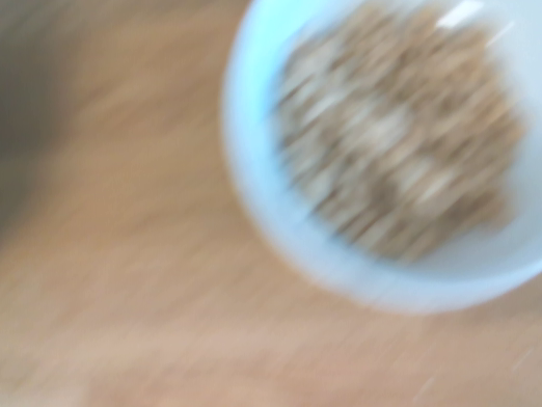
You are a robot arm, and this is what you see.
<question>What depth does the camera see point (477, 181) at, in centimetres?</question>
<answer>Its depth is about 25.9cm.</answer>
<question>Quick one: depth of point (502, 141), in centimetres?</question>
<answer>The camera is 26.1cm from point (502, 141).</answer>
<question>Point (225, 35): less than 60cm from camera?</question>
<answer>yes</answer>
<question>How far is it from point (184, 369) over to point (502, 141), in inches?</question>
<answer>I'd say 6.3in.</answer>
